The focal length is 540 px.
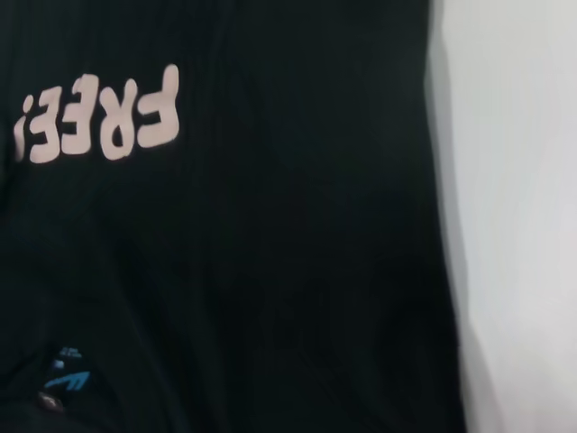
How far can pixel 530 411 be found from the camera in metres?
0.201

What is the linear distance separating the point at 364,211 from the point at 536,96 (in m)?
0.081

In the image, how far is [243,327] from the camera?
0.274 m

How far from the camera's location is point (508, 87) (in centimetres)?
21.4

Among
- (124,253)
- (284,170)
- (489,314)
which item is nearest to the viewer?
(489,314)

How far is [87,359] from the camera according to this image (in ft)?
1.119

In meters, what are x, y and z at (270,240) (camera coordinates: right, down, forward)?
(-0.012, 0.011, 0.269)

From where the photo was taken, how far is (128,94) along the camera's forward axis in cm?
34.5

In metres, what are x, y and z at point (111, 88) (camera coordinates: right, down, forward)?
(-0.118, -0.084, 0.356)

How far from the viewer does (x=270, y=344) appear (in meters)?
0.264

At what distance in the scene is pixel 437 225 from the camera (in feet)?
0.734

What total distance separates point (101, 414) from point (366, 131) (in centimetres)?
23.1

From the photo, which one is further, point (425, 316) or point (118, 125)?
point (118, 125)

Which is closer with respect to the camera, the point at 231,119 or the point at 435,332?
the point at 435,332

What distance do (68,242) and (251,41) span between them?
0.182 metres

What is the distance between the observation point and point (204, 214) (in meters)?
0.296

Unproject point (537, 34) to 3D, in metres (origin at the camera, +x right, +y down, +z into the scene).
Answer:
(0.093, -0.070, 0.211)

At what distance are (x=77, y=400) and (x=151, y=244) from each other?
0.113 metres

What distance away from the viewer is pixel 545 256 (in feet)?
0.661

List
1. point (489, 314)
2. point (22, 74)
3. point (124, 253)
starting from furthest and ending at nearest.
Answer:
point (22, 74) → point (124, 253) → point (489, 314)

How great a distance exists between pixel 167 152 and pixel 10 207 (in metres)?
0.167

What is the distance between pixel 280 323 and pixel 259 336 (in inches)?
0.59

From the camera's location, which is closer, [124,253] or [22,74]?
[124,253]
